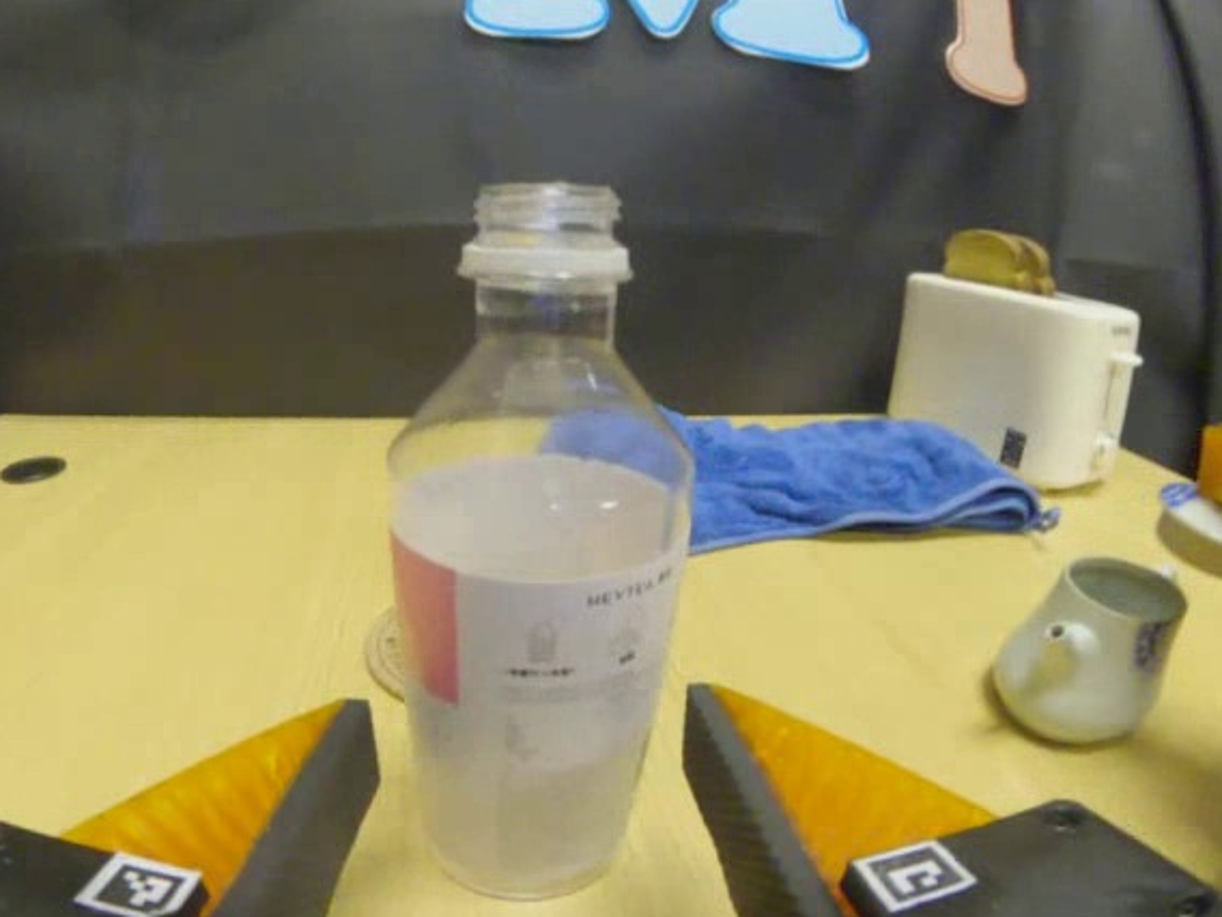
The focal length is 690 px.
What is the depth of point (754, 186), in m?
0.564
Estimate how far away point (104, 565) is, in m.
0.331
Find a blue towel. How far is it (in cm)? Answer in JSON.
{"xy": [876, 474], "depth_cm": 43.2}
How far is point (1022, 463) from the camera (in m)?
0.451
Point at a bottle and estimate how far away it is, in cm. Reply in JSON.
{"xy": [541, 457], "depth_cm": 11.4}
